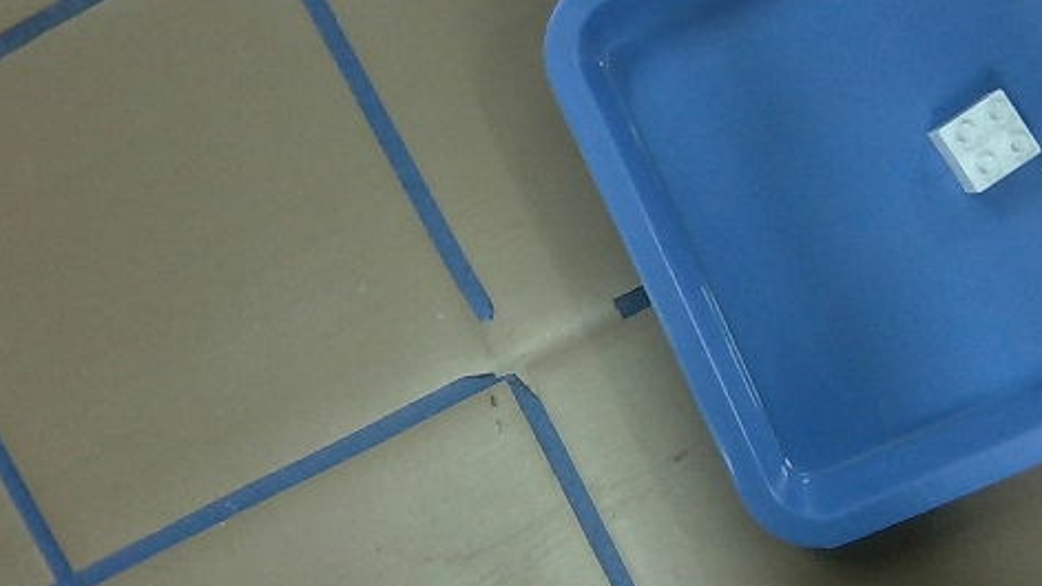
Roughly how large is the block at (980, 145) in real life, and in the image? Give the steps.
Physical span ≈ 3.5 cm
Endpoints: (950, 166), (1020, 119)
Span in the image = sqrt((1020 - 950)^2 + (166 - 119)^2) = 84 px
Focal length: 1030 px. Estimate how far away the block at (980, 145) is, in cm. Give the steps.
Depth = focal length * physical span / span in the image = 1030 * 3.5 / 84 = 42.9 cm
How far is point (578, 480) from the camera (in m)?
0.479
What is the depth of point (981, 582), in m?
0.473
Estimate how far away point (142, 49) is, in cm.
47.3
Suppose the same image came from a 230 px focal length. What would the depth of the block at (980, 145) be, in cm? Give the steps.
Depth = focal length * physical span / span in the image = 230 * 3.5 / 84 = 9.6 cm
